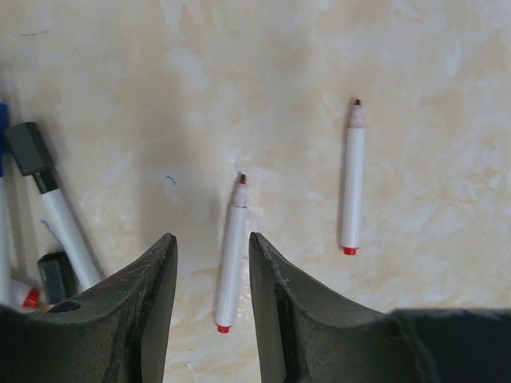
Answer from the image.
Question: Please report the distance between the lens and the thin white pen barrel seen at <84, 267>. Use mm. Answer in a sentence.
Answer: Measured from the camera, the thin white pen barrel seen at <84, 267> is 175 mm away.

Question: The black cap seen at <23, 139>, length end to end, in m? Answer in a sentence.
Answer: The physical length of the black cap seen at <23, 139> comes to roughly 0.03 m.

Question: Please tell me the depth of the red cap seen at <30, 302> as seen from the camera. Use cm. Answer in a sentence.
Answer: The red cap seen at <30, 302> is at a depth of 17 cm.

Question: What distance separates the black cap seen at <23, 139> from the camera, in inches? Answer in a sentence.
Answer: The range from the camera to the black cap seen at <23, 139> is 6 in.

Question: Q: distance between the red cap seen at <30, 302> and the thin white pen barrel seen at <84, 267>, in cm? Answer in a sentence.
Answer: The thin white pen barrel seen at <84, 267> lies at a distance from the red cap seen at <30, 302> of about 3 cm.

